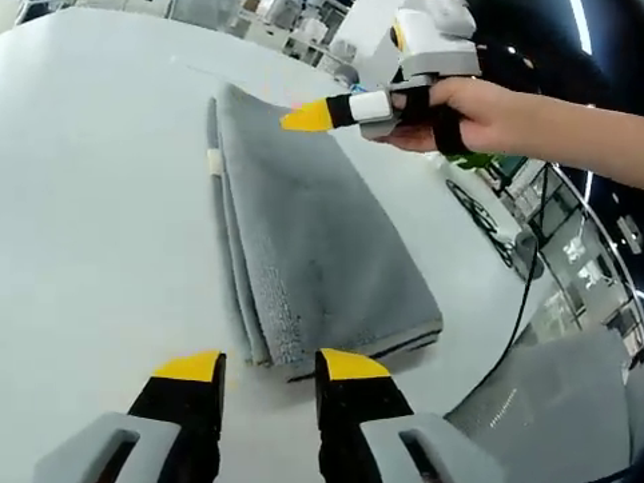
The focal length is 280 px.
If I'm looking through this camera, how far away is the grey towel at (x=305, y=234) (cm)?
Maybe 21.5 cm.
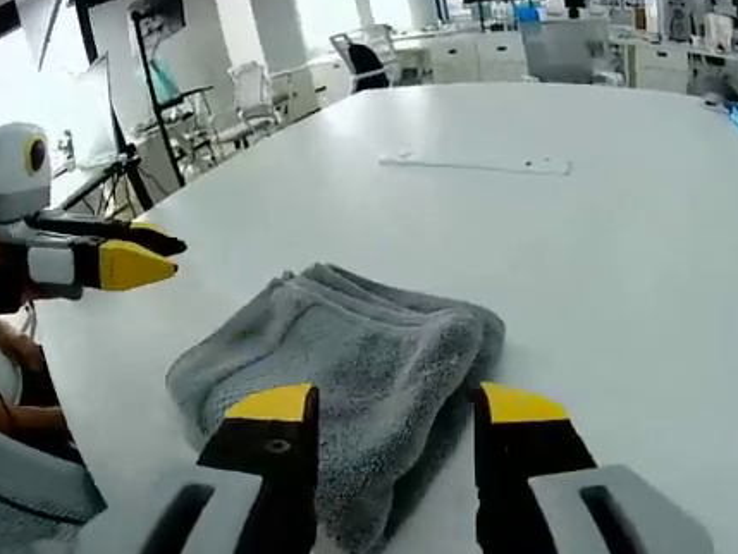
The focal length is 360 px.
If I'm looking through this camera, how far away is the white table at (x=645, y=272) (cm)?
Maybe 25.3 cm.
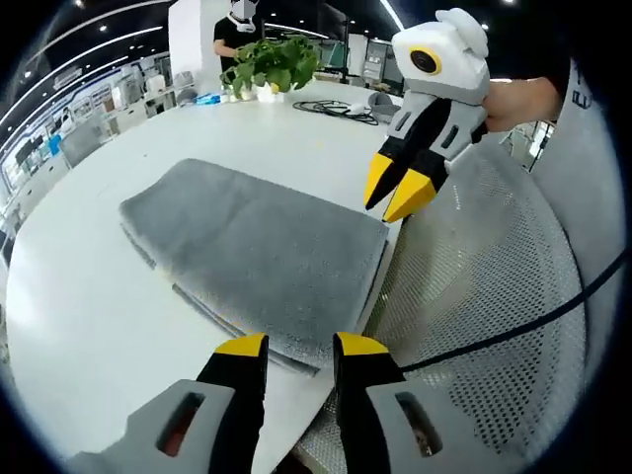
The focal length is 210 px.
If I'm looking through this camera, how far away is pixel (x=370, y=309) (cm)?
Maybe 19.1 cm.
